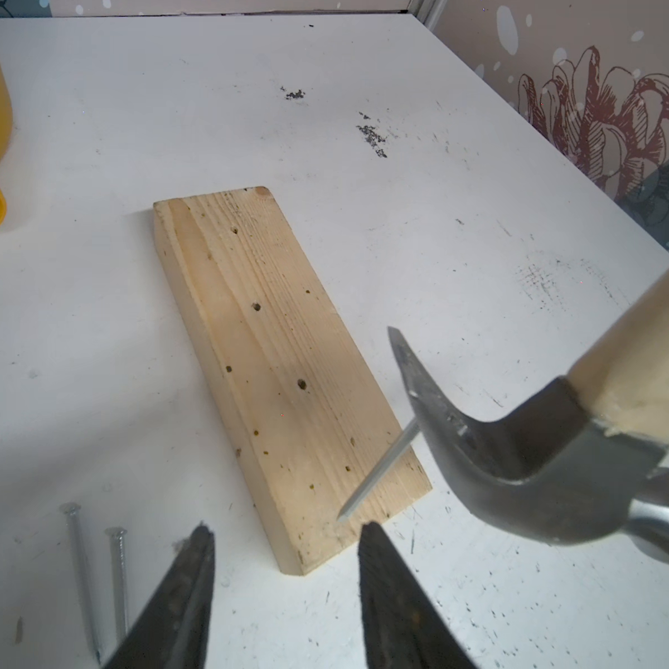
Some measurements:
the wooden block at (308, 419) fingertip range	9.3cm
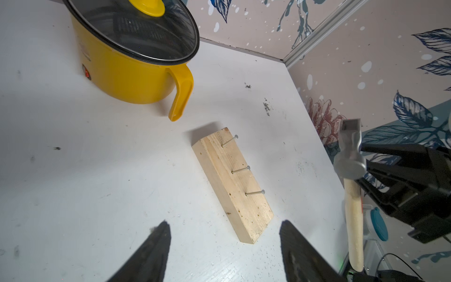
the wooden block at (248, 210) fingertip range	22.4cm
